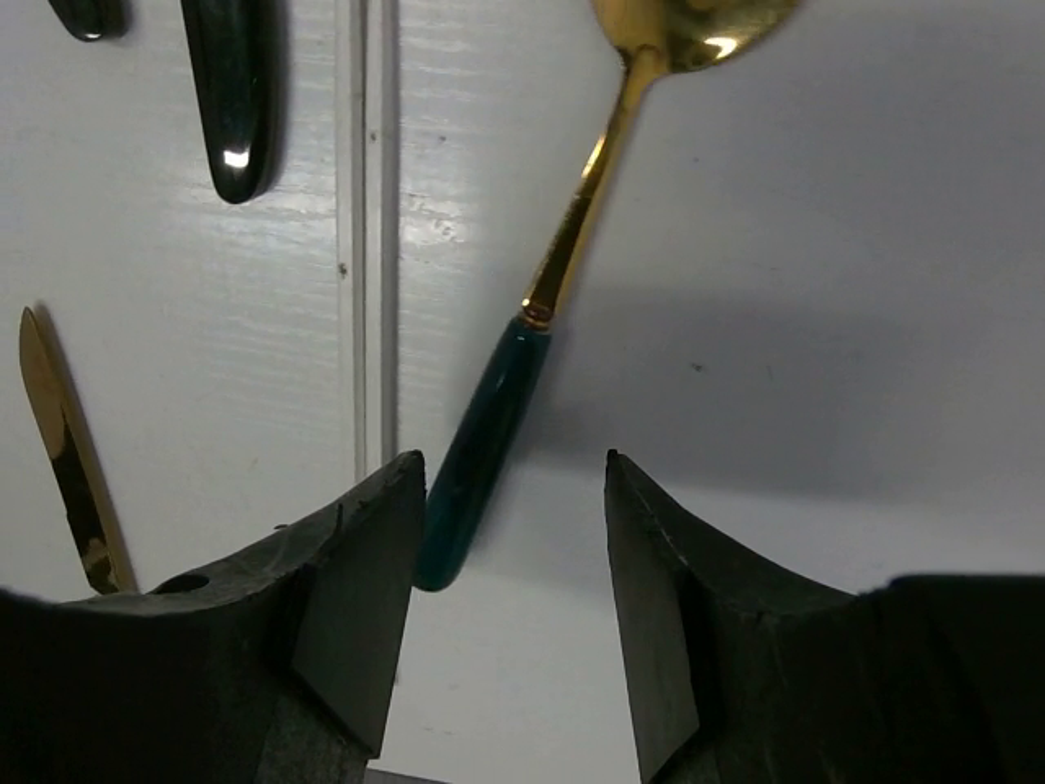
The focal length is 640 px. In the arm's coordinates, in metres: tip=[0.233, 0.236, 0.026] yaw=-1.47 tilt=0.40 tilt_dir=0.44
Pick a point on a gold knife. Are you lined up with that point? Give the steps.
Gold knife: pixel (49, 384)
Going straight down, the gripper lands at: (521, 440)
Gap right in the picture ≈ -0.131 m
Gap up in the picture ≈ 0.006 m
Picture right, in the arm's axes = (cos(yaw), sin(yaw)) = (cos(-1.47), sin(-1.47)) = (0.101, -0.995)
Picture up, in the arm's axes = (-sin(yaw), cos(yaw)) = (0.995, 0.101)
Move = gap right × picture right + gap up × picture up = -0.131 × (0.101, -0.995) + 0.006 × (0.995, 0.101) = (-0.007, 0.131) m
New position = tip + move = (0.233, 0.236) + (-0.007, 0.131) = (0.226, 0.367) m
Distance to move = √((-0.007)² + 0.131²) = 0.131 m
Lined up (within 0.02 m)? 0.131 ≥ 0.02, so no
